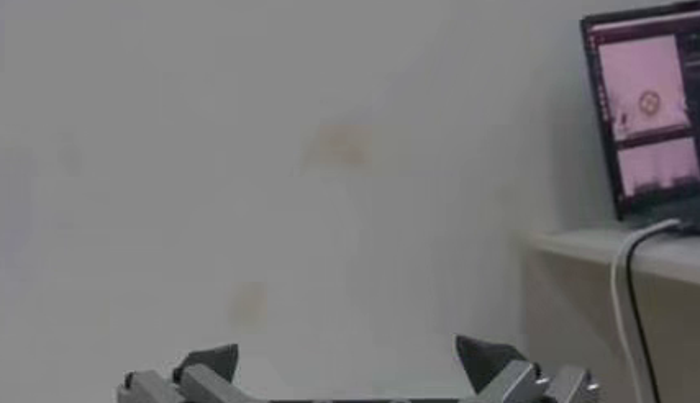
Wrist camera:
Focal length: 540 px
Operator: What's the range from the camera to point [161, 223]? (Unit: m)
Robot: Roughly 0.661 m.
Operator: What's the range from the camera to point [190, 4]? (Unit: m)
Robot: Roughly 0.666 m.
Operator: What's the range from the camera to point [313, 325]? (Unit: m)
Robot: Roughly 0.700 m.
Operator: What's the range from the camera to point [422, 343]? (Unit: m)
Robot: Roughly 0.731 m.
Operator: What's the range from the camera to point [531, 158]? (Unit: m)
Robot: Roughly 0.763 m.
